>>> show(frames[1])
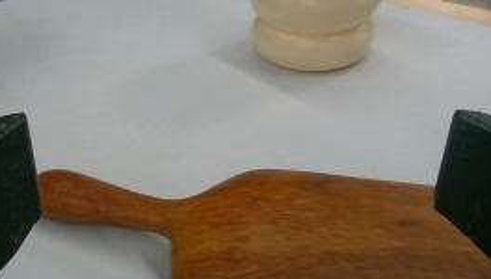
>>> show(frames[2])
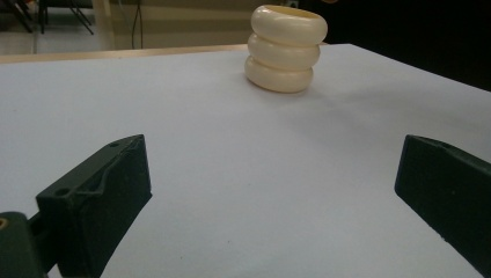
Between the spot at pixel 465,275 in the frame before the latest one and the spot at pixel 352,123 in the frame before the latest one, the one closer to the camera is the spot at pixel 465,275 in the frame before the latest one.
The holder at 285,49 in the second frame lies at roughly 31.9 cm from the camera.
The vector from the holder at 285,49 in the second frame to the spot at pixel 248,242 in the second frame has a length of 24.5 cm.
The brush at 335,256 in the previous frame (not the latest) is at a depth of 14.0 cm.
